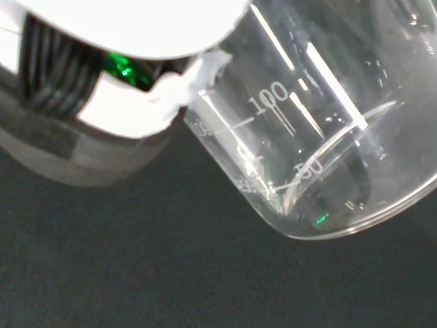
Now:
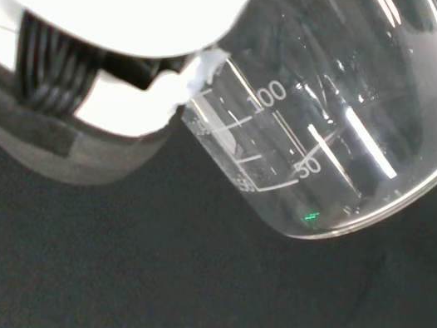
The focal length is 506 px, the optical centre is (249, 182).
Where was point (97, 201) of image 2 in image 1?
[139, 229]
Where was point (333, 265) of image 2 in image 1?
[392, 296]
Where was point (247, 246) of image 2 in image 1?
[295, 275]
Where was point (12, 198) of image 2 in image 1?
[56, 227]
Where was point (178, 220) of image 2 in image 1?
[221, 247]
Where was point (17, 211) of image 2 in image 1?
[61, 240]
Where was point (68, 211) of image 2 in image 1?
[111, 239]
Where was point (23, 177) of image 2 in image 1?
[67, 207]
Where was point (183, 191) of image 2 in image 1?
[225, 218]
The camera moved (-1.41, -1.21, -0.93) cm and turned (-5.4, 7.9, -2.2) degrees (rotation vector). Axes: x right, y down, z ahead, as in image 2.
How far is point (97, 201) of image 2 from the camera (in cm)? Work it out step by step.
In image 1: (139, 229)
Lens distortion: small
Corrected for the turn = (139, 229) rotated by (5.4, -7.9, 2.2) degrees = (63, 176)
Parallax in x = 63 - 97 = -34 px
Pixels from centre = 63 - 249 = -186 px
Depth = (focal length * move right - pixels from centre * move ahead) / parallax = (506 * (-1.41) - (-186) * (-0.93)) / (-34) = (-713.46 - 172.98) / (-34) = -886.44 / (-34) = 26.1 cm
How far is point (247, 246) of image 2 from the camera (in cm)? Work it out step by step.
In image 1: (295, 275)
Lens distortion: small
Corrected for the turn = (295, 275) rotated by (5.4, -7.9, 2.2) degrees = (222, 226)
Parallax in x = 222 - 247 = -25 px
Pixels from centre = 222 - 249 = -27 px
Depth = (focal length * move right - pixels from centre * move ahead) / parallax = (506 * (-1.41) - (-27) * (-0.93)) / (-25) = (-713.46 - 25.11) / (-25) = -738.57 / (-25) = 29.5 cm
